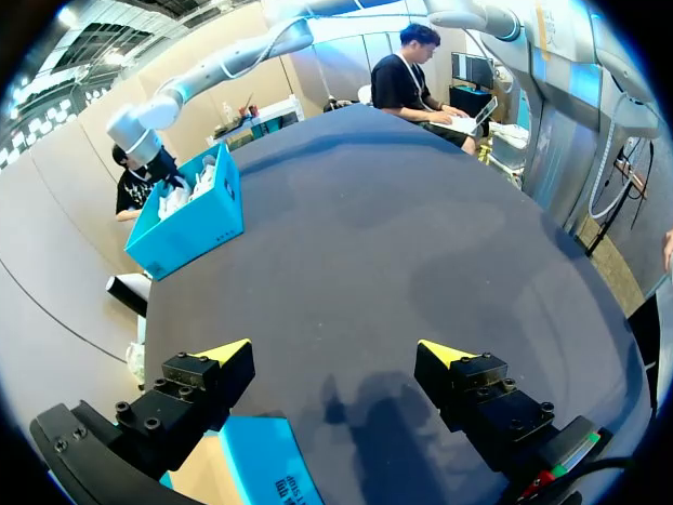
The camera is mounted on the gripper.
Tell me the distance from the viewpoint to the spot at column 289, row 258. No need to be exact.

43 centimeters.

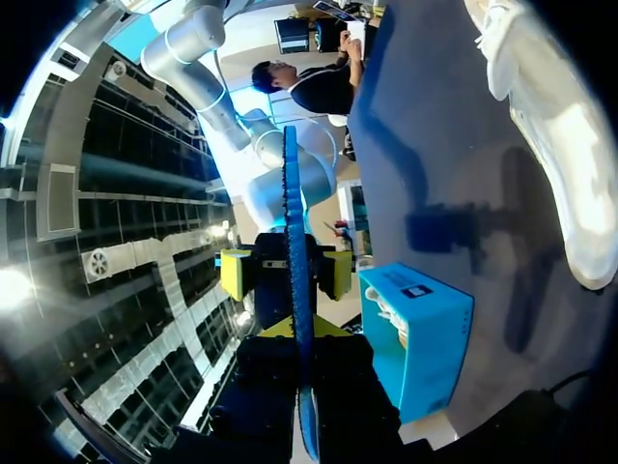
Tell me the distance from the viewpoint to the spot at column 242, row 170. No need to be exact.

184 centimeters.

